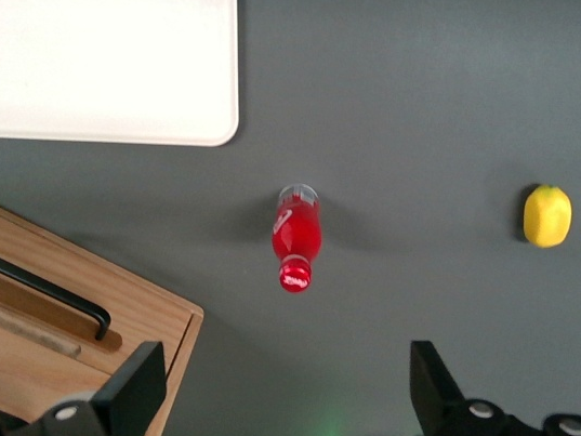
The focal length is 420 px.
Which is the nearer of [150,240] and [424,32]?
[424,32]

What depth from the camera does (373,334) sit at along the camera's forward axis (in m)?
0.615

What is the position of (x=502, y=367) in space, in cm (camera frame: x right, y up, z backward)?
(33.1, -23.3, -63.8)

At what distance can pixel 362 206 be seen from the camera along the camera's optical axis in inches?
21.06

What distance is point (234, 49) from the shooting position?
458 mm

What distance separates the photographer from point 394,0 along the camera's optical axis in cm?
43.9

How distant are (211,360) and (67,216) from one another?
0.948 ft

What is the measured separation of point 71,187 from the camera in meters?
0.532

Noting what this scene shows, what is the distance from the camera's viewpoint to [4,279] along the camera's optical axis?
17.71 inches

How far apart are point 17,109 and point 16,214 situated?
0.138 m

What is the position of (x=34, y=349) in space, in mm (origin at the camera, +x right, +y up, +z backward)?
(-243, -125, -407)

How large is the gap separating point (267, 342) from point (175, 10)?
45.4cm

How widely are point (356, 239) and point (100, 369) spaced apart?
0.330 meters

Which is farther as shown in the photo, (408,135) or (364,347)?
(364,347)

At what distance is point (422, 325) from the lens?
1.992 feet

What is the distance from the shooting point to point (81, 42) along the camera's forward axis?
462 mm

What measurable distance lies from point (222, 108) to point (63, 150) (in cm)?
20.4

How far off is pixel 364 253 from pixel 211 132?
0.253 m

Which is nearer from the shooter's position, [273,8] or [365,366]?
[273,8]

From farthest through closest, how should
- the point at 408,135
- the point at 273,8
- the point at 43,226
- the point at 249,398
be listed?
the point at 249,398
the point at 43,226
the point at 408,135
the point at 273,8

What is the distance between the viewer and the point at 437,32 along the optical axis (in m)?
0.451

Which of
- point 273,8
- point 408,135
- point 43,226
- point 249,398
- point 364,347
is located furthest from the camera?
point 249,398

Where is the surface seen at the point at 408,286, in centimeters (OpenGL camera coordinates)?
(16.6, -9.6, -58.1)
